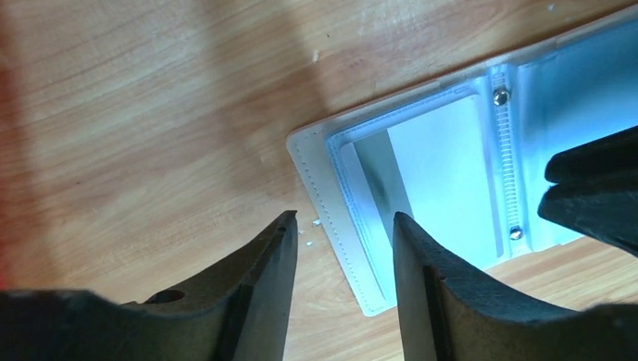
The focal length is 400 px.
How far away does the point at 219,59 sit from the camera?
129 millimetres

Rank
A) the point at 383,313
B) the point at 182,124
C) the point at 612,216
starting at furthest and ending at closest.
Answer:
the point at 383,313 > the point at 182,124 > the point at 612,216

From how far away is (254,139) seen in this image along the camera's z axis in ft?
0.48

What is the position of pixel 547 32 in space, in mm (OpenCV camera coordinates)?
(82, -53, 136)

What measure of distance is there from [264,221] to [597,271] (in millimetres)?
185

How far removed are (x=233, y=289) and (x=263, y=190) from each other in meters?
0.08

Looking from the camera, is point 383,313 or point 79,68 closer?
point 79,68

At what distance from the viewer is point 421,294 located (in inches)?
3.76

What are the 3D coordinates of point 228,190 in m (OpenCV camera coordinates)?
(-0.034, 0.004, 0.155)

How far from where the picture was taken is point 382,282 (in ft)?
0.63

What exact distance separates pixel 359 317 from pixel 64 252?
13.2 cm

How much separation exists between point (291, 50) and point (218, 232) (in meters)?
0.08

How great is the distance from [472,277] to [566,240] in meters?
0.14

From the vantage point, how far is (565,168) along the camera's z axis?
13.4 centimetres

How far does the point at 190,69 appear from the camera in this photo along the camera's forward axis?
13.0cm

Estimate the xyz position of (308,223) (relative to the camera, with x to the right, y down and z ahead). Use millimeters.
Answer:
(-4, 18, 168)

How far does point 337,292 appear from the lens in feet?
0.63

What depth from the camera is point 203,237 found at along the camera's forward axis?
16.5cm

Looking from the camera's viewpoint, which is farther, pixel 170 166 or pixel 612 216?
pixel 170 166

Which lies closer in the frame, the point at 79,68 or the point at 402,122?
the point at 79,68

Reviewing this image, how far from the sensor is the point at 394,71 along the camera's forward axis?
138 millimetres

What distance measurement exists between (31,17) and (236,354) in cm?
11.1

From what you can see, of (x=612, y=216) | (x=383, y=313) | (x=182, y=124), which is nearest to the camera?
(x=612, y=216)
